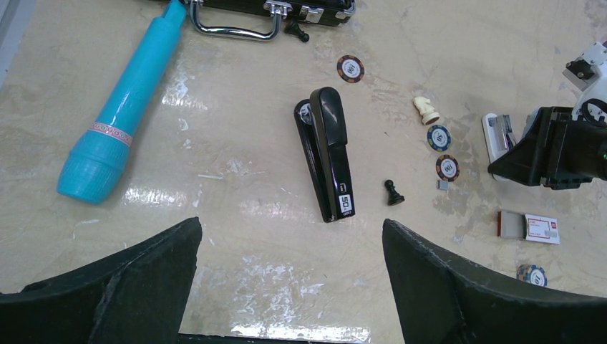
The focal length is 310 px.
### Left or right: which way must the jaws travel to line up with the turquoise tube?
Left

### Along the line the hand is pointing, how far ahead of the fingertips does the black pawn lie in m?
0.161 meters

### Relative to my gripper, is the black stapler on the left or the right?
Right

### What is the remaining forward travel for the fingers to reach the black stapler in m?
0.151 meters

